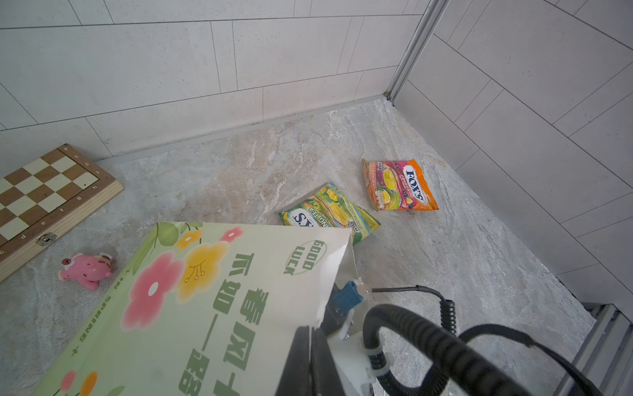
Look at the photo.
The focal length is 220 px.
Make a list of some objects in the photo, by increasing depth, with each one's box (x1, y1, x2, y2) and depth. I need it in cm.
- pink toy figurine: [58, 252, 112, 291]; 30.5 cm
- green candy bag: [279, 182, 380, 244]; 43.3 cm
- orange candy bag: [362, 159, 438, 211]; 48.2 cm

